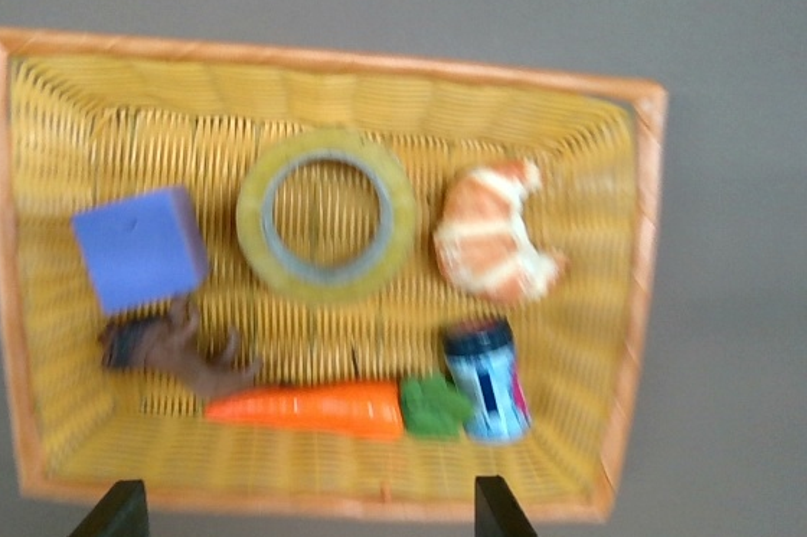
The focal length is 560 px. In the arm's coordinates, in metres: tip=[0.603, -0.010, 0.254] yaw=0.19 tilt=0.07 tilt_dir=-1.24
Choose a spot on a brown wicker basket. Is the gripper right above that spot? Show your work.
Brown wicker basket: at (97, 118)
Spot straight below the gripper: (327, 301)
Error right in the picture ≈ -0.153 m
Error up in the picture ≈ 0.130 m
Picture right, in the arm's axes = (cos(yaw), sin(yaw)) = (cos(0.19), sin(0.19)) = (0.982, 0.189)
Picture up, in the arm's axes = (-sin(yaw), cos(yaw)) = (-0.189, 0.982)
Move = error right * picture right + error up * picture up = -0.153 * (0.982, 0.189) + 0.130 * (-0.189, 0.982) = (-0.175, 0.099) m
Target = tip + move = (0.603, -0.010) + (-0.175, 0.099) = (0.428, 0.089) m
Length of the move = sqrt((-0.175)^2 + 0.099^2) = 0.201 m
Lined up (within 0.02 m)? 0.201 >= 0.02, so no
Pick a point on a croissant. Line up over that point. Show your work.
Croissant: at (487, 258)
Spot straight below the gripper: (327, 301)
Error right in the picture ≈ 0.105 m
Error up in the picture ≈ 0.037 m
Picture right, in the arm's axes = (cos(yaw), sin(yaw)) = (cos(0.19), sin(0.19)) = (0.982, 0.189)
Picture up, in the arm's axes = (-sin(yaw), cos(yaw)) = (-0.189, 0.982)
Move = error right * picture right + error up * picture up = 0.105 * (0.982, 0.189) + 0.037 * (-0.189, 0.982) = (0.096, 0.056) m
Target = tip + move = (0.603, -0.010) + (0.096, 0.056) = (0.699, 0.046) m
Length of the move = sqrt(0.096^2 + 0.056^2) = 0.111 m
Lined up before the move (within 0.02 m)? 0.111 >= 0.02, so no
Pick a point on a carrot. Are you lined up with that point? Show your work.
Carrot: at (360, 409)
Spot straight below the gripper: (327, 301)
Error right in the picture ≈ 0.023 m
Error up in the picture ≈ -0.072 m
Picture right, in the arm's axes = (cos(yaw), sin(yaw)) = (cos(0.19), sin(0.19)) = (0.982, 0.189)
Picture up, in the arm's axes = (-sin(yaw), cos(yaw)) = (-0.189, 0.982)
Move = error right * picture right + error up * picture up = 0.023 * (0.982, 0.189) + (-0.072) * (-0.189, 0.982) = (0.036, -0.066) m
Target = tip + move = (0.603, -0.010) + (0.036, -0.066) = (0.639, -0.076) m
Length of the move = sqrt(0.036^2 + (-0.066)^2) = 0.075 m
Lined up (within 0.02 m)? 0.075 >= 0.02, so no
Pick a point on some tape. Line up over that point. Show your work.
Tape: at (296, 280)
Spot straight below the gripper: (327, 301)
Error right in the picture ≈ -0.020 m
Error up in the picture ≈ 0.023 m
Picture right, in the arm's axes = (cos(yaw), sin(yaw)) = (cos(0.19), sin(0.19)) = (0.982, 0.189)
Picture up, in the arm's axes = (-sin(yaw), cos(yaw)) = (-0.189, 0.982)
Move = error right * picture right + error up * picture up = -0.020 * (0.982, 0.189) + 0.023 * (-0.189, 0.982) = (-0.024, 0.019) m
Target = tip + move = (0.603, -0.010) + (-0.024, 0.019) = (0.579, 0.009) m
Length of the move = sqrt((-0.024)^2 + 0.019^2) = 0.031 m
Lined up before the move (within 0.02 m)? 0.031 >= 0.02, so no
